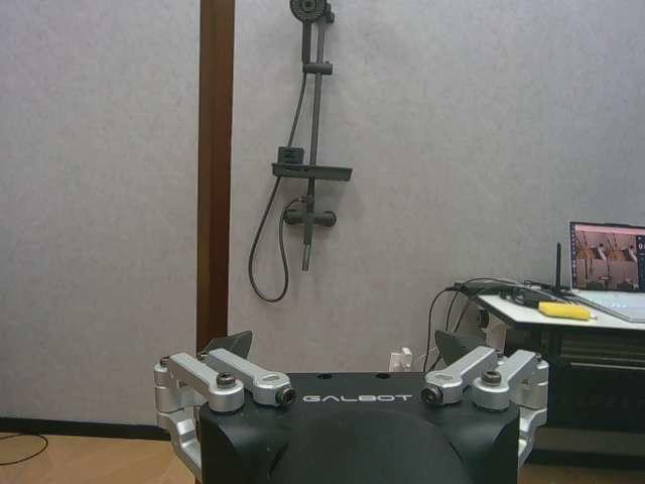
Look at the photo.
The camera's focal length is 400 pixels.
### Tell me how far into the scene the spot at (69, 223) sits, measured from the camera.
a. 4.62 meters b. 2.64 meters c. 0.86 meters d. 1.51 meters
d

### Find the distance between the spot at (553, 218) and the camera.
a. 2.35 meters b. 1.51 meters
b

### Give the depth of the spot at (499, 237) relative to the camera.
a. 1.02 meters b. 0.46 meters c. 1.52 meters d. 0.68 meters
c

